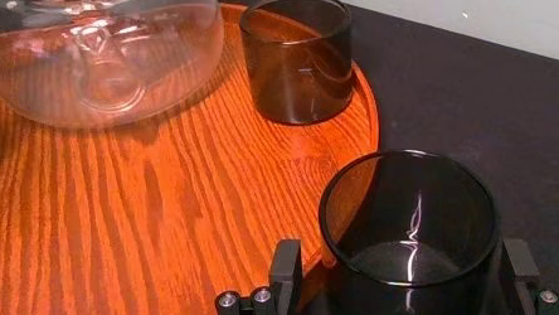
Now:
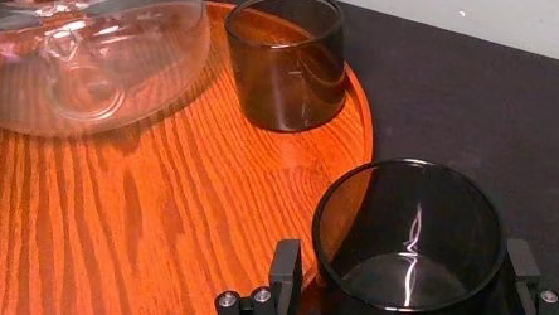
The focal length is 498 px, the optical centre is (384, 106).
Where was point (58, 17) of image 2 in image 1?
[85, 15]
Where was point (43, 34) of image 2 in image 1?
[69, 32]
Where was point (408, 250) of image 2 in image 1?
[410, 238]
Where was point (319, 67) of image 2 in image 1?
[327, 64]
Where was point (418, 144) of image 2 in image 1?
[421, 137]
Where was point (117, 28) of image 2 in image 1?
[136, 28]
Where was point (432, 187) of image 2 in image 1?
[433, 172]
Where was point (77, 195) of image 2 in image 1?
[101, 182]
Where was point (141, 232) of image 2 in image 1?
[161, 216]
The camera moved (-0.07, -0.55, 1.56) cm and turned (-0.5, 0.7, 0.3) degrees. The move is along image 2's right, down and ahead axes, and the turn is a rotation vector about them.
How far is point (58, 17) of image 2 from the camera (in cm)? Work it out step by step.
Match in image 1: (85, 15)
Lens distortion: small
Without the rotation = (85, 15) rotated by (0.5, -0.7, -0.3) degrees = (76, 11)
Disparity in x = 76 - 58 = 18 px
Pixels from centre = 76 - 384 = -308 px
Depth = (focal length · move right - pixels from centre · move ahead) / disparity = (498 · (-0.07) - (-308) · 1.56) / 18 = (-34.86 - (-480.48)) / 18 = 445.62 / 18 = 24.8 cm
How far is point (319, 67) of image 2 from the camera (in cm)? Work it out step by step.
Match in image 1: (327, 64)
Lens distortion: small
Without the rotation = (327, 64) rotated by (0.5, -0.7, -0.3) degrees = (321, 60)
Disparity in y = 60 - 67 = -7 px, too small to triangulate
Depth by eye ≈ 26.9 cm
